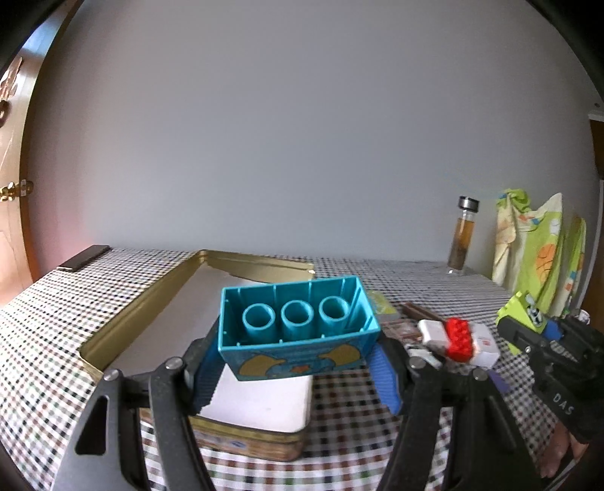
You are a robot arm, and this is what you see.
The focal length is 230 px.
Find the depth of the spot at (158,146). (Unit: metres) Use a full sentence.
The spot at (158,146) has a depth from the camera of 0.415 metres.
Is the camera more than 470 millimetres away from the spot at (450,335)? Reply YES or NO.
NO
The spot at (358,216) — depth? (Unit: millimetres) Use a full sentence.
The z-distance from the camera to the spot at (358,216) is 517 millimetres.
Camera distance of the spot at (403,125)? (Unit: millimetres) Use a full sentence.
From where the picture was taken, the spot at (403,125) is about 439 millimetres away.
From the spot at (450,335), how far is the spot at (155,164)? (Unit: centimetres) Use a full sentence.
The Euclidean distance from the spot at (450,335) to the spot at (155,164) measures 63.6 centimetres.
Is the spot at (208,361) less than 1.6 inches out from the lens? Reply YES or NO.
NO
